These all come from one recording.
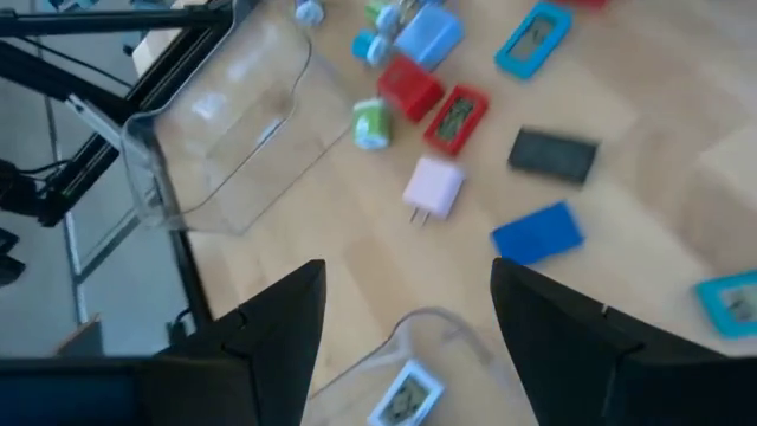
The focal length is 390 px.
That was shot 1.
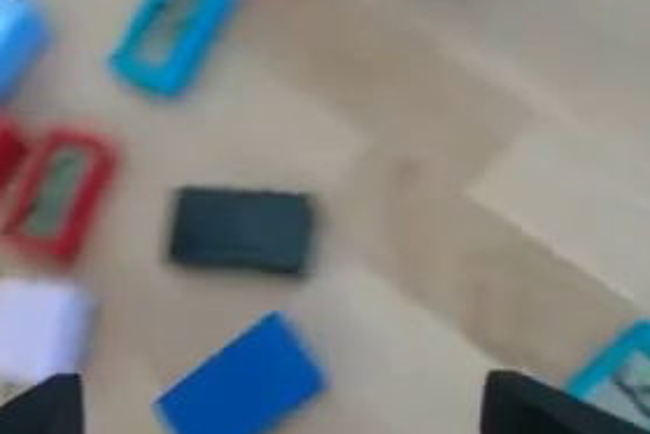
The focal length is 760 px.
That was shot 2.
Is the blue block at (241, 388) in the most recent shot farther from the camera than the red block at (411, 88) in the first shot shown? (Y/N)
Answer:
N
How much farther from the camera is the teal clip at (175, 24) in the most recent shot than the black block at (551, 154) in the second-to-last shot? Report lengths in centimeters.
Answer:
5.4 cm
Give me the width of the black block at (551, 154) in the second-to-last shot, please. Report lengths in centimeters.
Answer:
3.5 cm
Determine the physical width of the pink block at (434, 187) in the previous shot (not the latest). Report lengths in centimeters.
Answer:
4.4 cm
